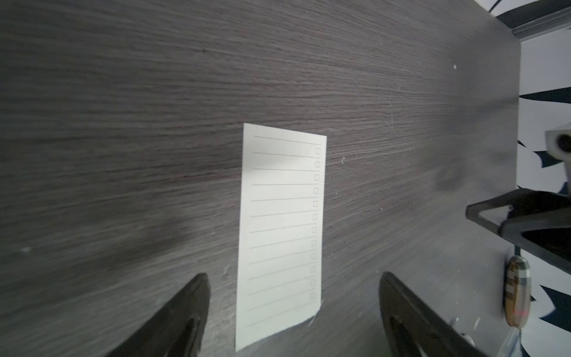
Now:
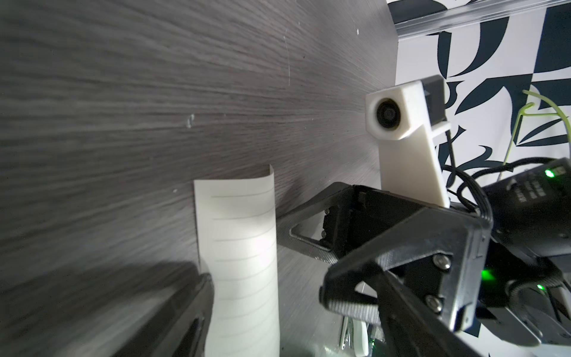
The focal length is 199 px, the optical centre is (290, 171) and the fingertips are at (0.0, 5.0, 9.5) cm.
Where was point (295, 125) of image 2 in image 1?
[396, 155]
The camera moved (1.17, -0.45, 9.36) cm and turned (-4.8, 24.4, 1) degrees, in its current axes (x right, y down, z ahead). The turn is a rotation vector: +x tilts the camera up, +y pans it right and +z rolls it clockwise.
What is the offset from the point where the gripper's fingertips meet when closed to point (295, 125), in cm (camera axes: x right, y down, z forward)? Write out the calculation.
Match in image 1: (396, 155)
Lens distortion: small, but non-square pixels can throw off triangulation
Depth by eye ≈ 15.4 cm
Right of the camera ≈ 0.4 cm
Down from the camera ≈ -3.3 cm
From the fingertips = (right, down, depth) - fingertips = (0.4, -3.3, 15.4) - (0.0, 5.0, 9.5) = (0.4, -8.3, 5.9) cm
Would closing now pinch that exact spot? no
